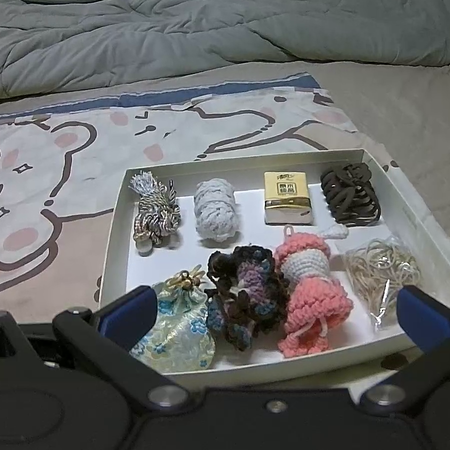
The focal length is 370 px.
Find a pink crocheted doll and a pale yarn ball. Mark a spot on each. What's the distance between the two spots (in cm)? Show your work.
Pink crocheted doll: at (320, 306), depth ≈ 28.9 cm
Pale yarn ball: at (215, 202), depth ≈ 40.1 cm
Difference across the image ≈ 13.1 cm
Depth difference = 40.1 − 28.9 = 11.2 cm
Straight-line distance = √(difference across the image² + depth difference²) = √(13.1² + 11.2²) = 17.2 cm
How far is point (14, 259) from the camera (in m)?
0.355
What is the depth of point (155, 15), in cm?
90.6
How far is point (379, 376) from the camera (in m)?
0.286
